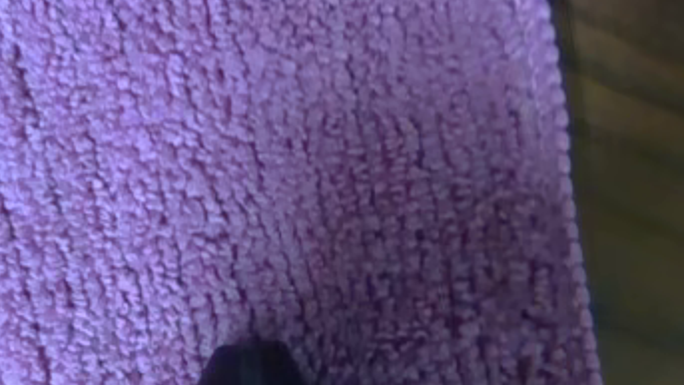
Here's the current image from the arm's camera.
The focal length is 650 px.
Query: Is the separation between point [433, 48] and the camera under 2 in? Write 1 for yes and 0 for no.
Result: 0
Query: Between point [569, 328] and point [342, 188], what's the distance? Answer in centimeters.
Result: roughly 3.9 cm
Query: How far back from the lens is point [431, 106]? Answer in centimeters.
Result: About 9.3 cm.
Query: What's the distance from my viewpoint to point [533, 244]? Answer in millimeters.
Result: The depth is 98 mm.
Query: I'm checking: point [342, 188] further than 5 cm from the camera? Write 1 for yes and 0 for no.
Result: 1
